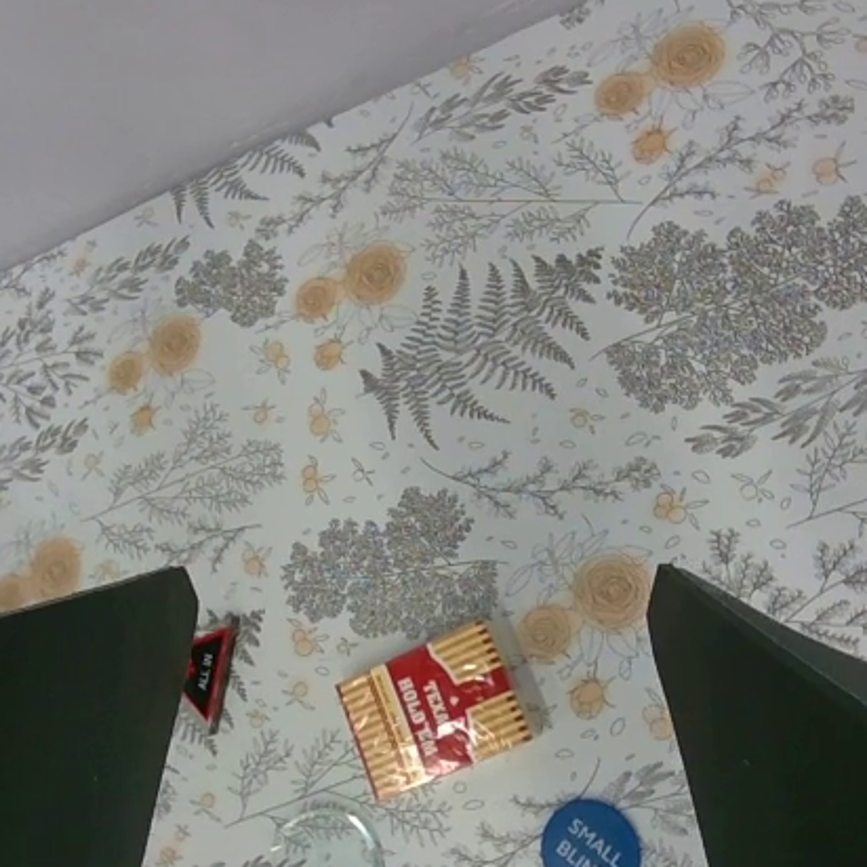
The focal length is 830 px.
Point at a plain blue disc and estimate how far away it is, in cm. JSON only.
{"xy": [590, 842], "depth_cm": 40.5}
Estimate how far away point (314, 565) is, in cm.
48.6
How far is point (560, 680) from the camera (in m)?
0.427
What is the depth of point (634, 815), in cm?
40.4
